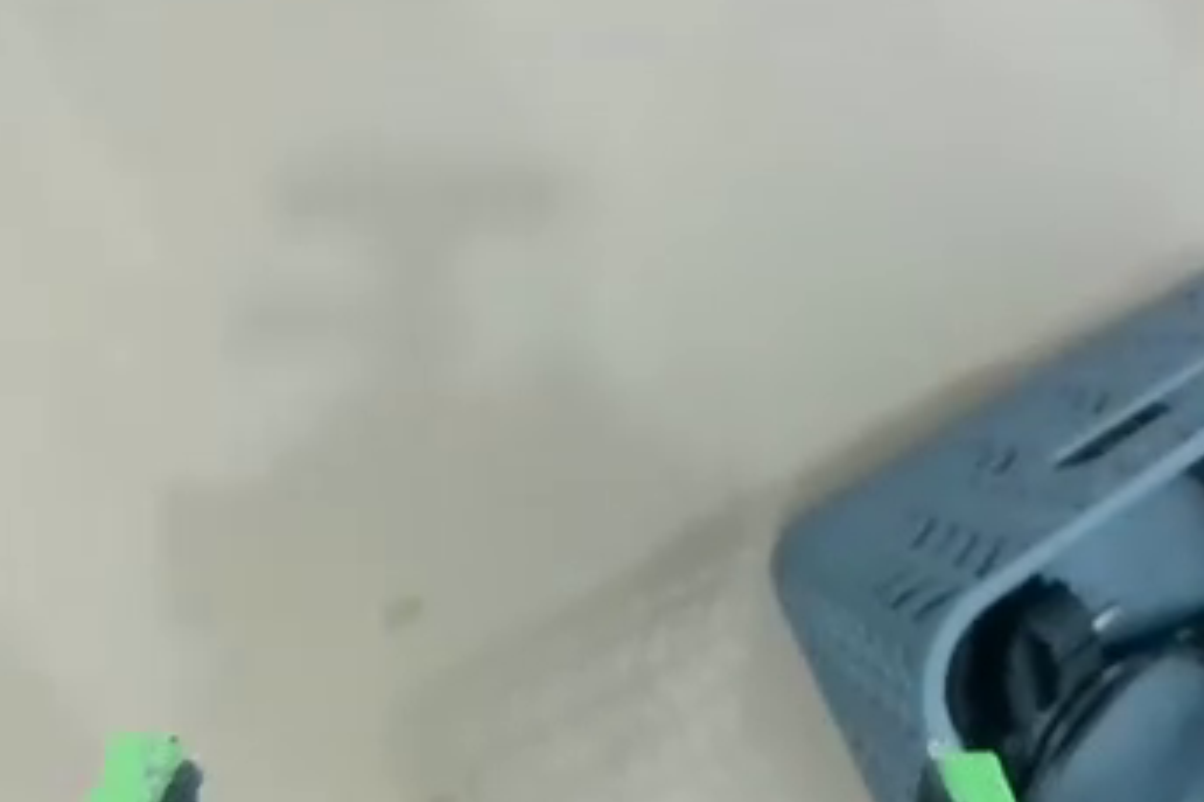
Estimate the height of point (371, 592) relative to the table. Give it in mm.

About 0 millimeters

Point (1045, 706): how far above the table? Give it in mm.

About 35 millimeters

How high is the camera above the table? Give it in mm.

About 348 millimeters

